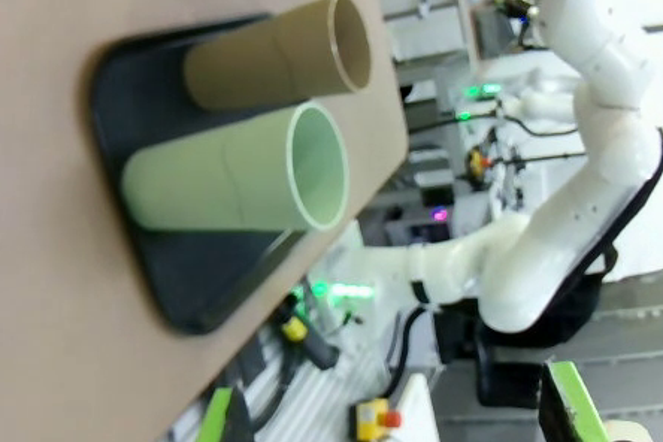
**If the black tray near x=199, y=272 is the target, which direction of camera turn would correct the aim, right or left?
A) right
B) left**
B)

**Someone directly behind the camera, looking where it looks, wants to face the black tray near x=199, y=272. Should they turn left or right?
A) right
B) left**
B)

